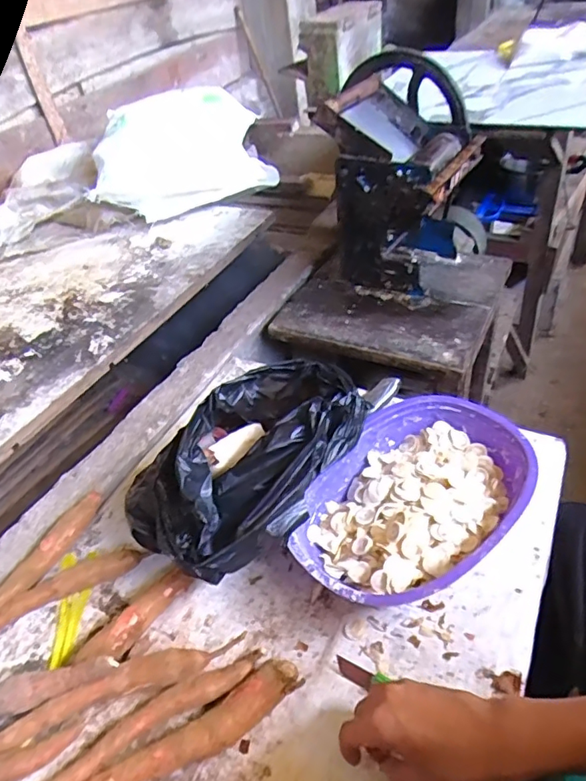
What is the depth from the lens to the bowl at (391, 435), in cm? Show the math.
Edges: (492, 411), (334, 594)
True span across the line of sight ≈ 28.3 cm
Span in the image = √((492 - 334)² + (594 - 411)²) = 242 px
Focal length ≈ 530 px
Depth = focal length · true span / span in the image = 530 · 28.3 / 242 = 62.0 cm
